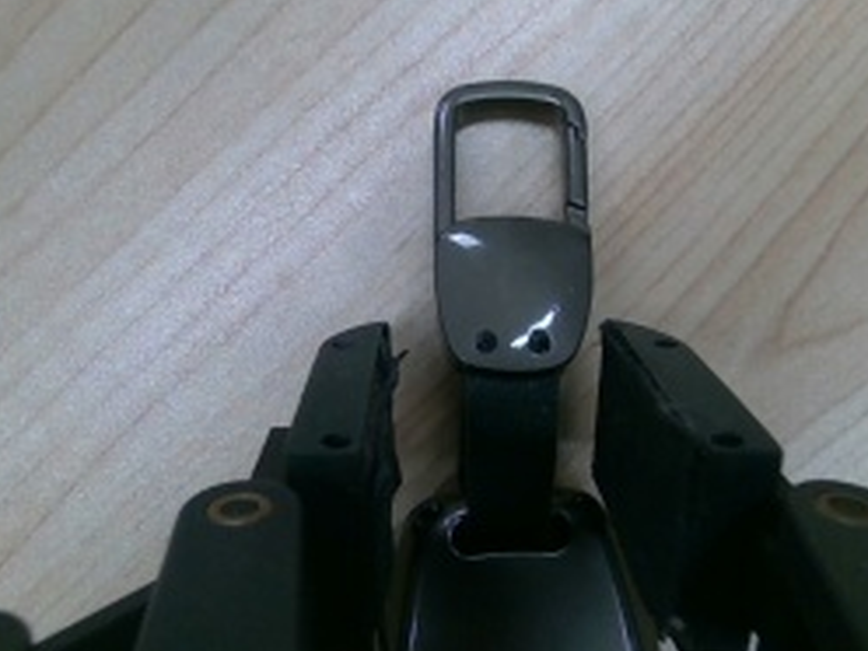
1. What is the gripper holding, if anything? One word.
nothing
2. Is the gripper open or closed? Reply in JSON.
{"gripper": "open"}
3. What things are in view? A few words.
key fob with metal clasp, gripper, wooden surface
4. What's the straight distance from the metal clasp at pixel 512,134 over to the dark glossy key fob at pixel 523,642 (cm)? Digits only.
7.1
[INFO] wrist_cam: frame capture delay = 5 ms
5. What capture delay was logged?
The logged capture delay was 5 ms.
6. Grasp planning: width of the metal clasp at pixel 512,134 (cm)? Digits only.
1.7
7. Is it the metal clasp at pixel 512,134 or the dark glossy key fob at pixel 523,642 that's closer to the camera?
dark glossy key fob
